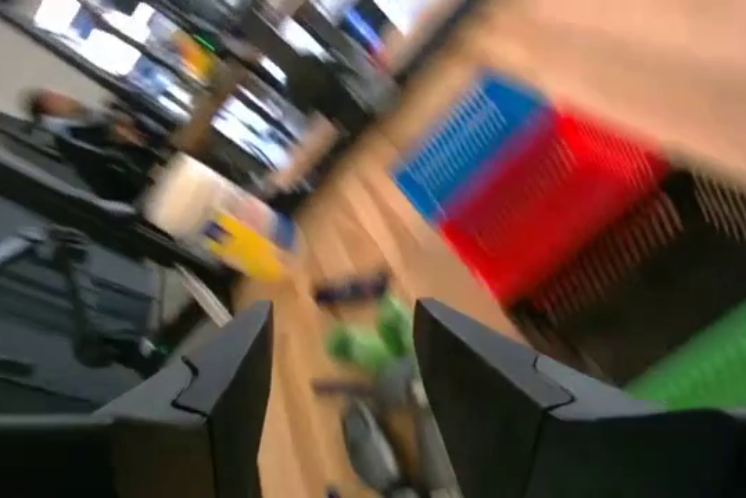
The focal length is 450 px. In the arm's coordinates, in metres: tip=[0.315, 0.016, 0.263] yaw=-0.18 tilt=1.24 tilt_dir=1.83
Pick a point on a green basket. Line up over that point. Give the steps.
Green basket: at (705, 375)
Where the gripper would land: (721, 482)
Error right in the image ≈ 0.019 m (measured parallel to the ground, though from here the point appears left of the landing spot)
Error up in the image ≈ 0.056 m
Image right, in the arm's axes = (cos(yaw), sin(yaw)) = (cos(-0.18), sin(-0.18)) = (0.984, -0.179)
Image up, in the arm's axes = (-sin(yaw), cos(yaw)) = (0.179, 0.984)
Move = error right × image right + error up × image up = 0.019 × (0.984, -0.179) + 0.056 × (0.179, 0.984) = (0.029, 0.052) m
Target = tip + move = (0.315, 0.016) + (0.029, 0.052) = (0.344, 0.068) m
Distance to move = √(0.029² + 0.052²) = 0.060 m
Lined up before the move (within 0.02 m)? 0.060 ≥ 0.02, so no
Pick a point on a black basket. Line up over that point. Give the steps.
Black basket: at (662, 275)
Where the gripper would land: (721, 482)
Error right in the image ≈ 0.027 m (measured parallel to the ground, though from here the point appears left of the landing spot)
Error up in the image ≈ 0.128 m
Image right, in the arm's axes = (cos(yaw), sin(yaw)) = (cos(-0.18), sin(-0.18)) = (0.984, -0.179)
Image up, in the arm's axes = (-sin(yaw), cos(yaw)) = (0.179, 0.984)
Move = error right × image right + error up × image up = 0.027 × (0.984, -0.179) + 0.128 × (0.179, 0.984) = (0.049, 0.121) m
Target = tip + move = (0.315, 0.016) + (0.049, 0.121) = (0.364, 0.137) m
Distance to move = √(0.049² + 0.121²) = 0.131 m
Lined up before the move (within 0.02 m)? 0.131 ≥ 0.02, so no
